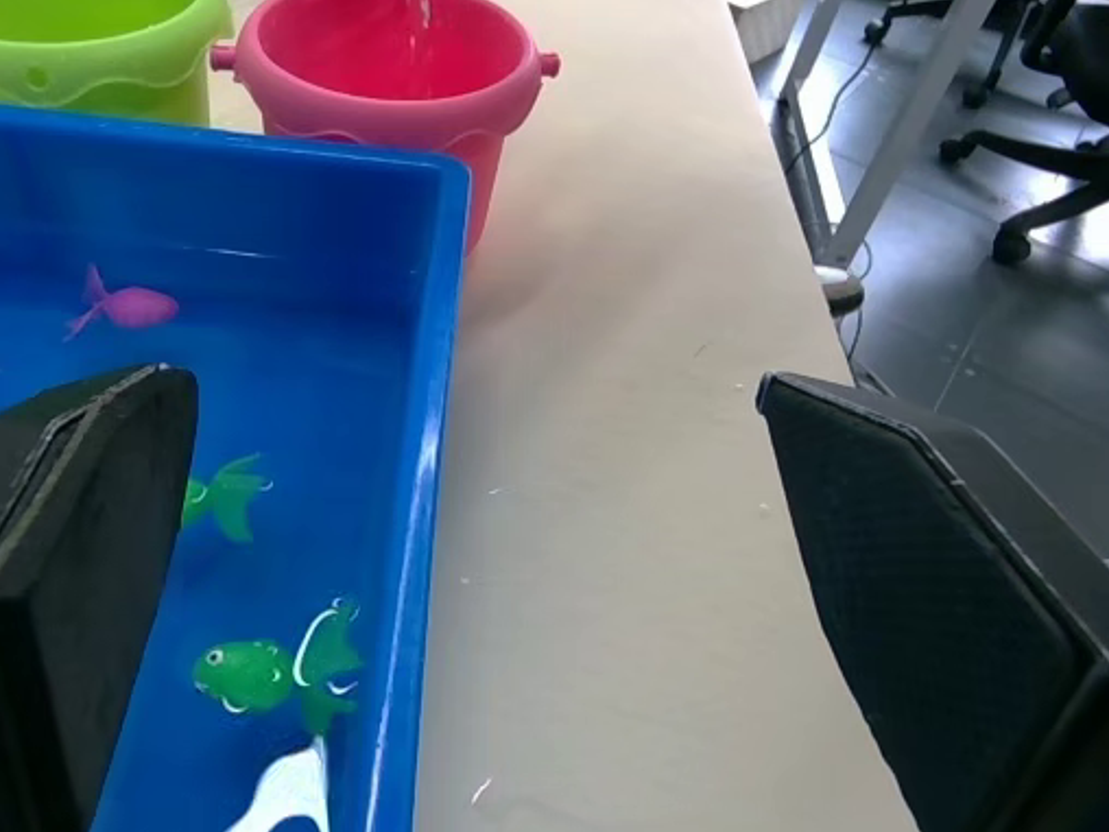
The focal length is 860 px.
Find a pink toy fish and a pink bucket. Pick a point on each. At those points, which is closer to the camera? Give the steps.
Pink toy fish: pixel (136, 306), depth ~ 31.2 cm
Pink bucket: pixel (324, 55), depth ~ 35.7 cm
Comparison: 31.2 < 35.7
Answer: pink toy fish
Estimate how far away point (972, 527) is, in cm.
6.4
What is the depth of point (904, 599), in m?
0.071
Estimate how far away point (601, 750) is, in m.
0.225
